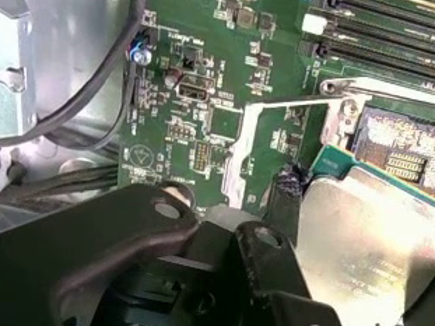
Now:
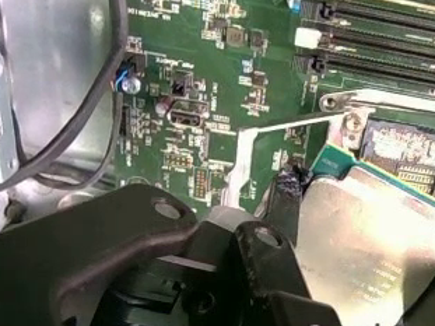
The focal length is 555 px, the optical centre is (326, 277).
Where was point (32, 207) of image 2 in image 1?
[33, 170]
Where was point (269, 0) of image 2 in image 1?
out of view
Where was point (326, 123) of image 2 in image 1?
[325, 106]
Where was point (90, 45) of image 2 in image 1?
[105, 16]
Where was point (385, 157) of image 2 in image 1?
[377, 143]
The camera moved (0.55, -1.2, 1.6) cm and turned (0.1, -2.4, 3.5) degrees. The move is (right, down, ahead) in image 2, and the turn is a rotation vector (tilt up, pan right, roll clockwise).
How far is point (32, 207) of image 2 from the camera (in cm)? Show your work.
In image 1: (33, 170)
Lens distortion: small
Corrected for the turn = (33, 170) rotated by (-0.1, 2.4, -3.5) degrees = (56, 190)
Disparity in x = 56 - 32 = 24 px
Pixels from centre = 56 - 326 = -270 px
Depth = (focal length * move right - pixels from centre * move ahead) / disparity = (555 * 0.55 - (-270) * 1.6) / 24 = (305.25 - (-432)) / 24 = 737.25 / 24 = 30.7 cm
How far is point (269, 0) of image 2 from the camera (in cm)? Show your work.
In image 1: out of view, so can't triangulate
Estimated depth: about 22.3 cm
